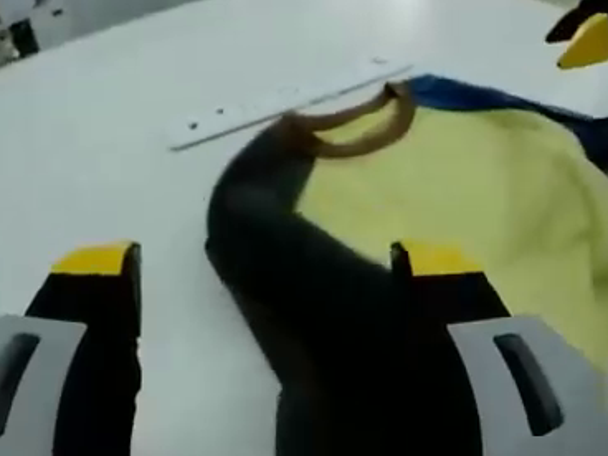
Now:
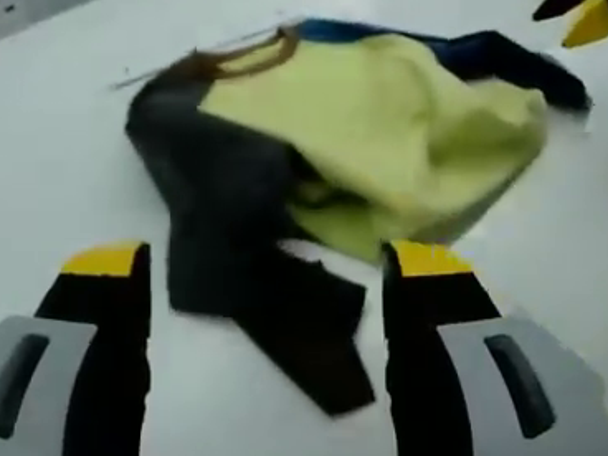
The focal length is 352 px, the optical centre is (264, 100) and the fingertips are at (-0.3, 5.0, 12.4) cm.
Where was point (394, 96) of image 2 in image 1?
[545, 202]
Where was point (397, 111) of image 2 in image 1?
[551, 224]
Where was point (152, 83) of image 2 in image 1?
[238, 162]
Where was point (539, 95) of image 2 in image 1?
out of view
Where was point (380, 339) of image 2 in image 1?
out of view
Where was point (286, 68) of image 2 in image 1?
[405, 145]
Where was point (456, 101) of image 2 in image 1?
out of view
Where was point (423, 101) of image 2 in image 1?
[585, 217]
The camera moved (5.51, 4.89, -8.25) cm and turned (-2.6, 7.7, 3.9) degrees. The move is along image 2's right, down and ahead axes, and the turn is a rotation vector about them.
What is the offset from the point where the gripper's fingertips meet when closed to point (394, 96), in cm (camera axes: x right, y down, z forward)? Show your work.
Same point in image 1: (545, 202)
Lens distortion: too large to triangulate
Depth ~ 28.3 cm
Right of the camera ~ 11.0 cm
Down from the camera ~ -0.3 cm
Offset = (right, down, depth) - fingertips = (11.0, -0.3, 28.3) - (-0.3, 5.0, 12.4) = (11.3, -5.3, 15.9) cm
Between the fingers? no
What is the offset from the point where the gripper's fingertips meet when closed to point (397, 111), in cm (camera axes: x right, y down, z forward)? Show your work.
Same point in image 1: (551, 224)
Lens distortion: too large to triangulate
Depth ~ 26.4 cm
Right of the camera ~ 10.5 cm
Down from the camera ~ 0.9 cm
Offset = (right, down, depth) - fingertips = (10.5, 0.9, 26.4) - (-0.3, 5.0, 12.4) = (10.8, -4.1, 14.0) cm
Between the fingers? no
